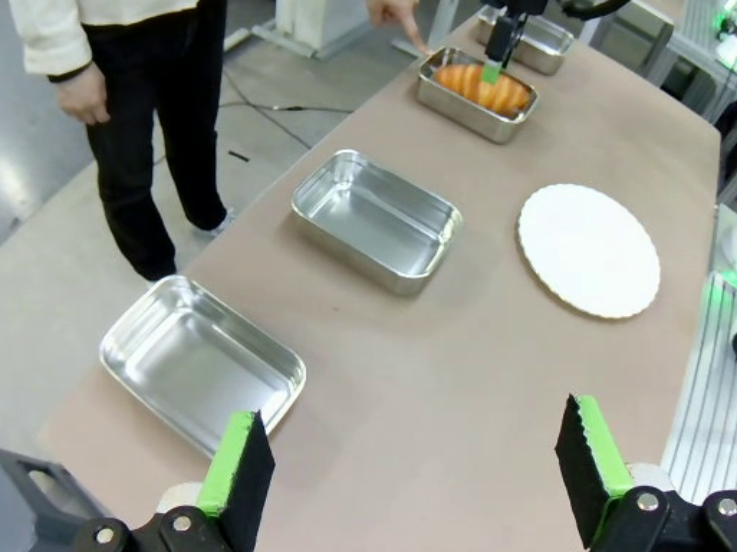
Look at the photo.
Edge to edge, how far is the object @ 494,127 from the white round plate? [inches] approx. 3.6 inches
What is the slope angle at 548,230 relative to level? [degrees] approx. 7°
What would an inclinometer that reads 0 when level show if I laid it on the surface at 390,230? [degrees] approx. 5°
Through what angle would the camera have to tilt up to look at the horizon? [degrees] approx. 57°
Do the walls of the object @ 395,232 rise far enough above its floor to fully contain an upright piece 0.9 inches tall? yep
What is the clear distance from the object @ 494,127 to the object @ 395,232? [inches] approx. 7.6 inches
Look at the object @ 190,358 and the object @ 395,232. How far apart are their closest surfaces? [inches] approx. 5.0 inches
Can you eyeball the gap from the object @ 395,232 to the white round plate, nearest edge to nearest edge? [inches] approx. 3.8 inches
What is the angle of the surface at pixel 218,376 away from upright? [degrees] approx. 90°
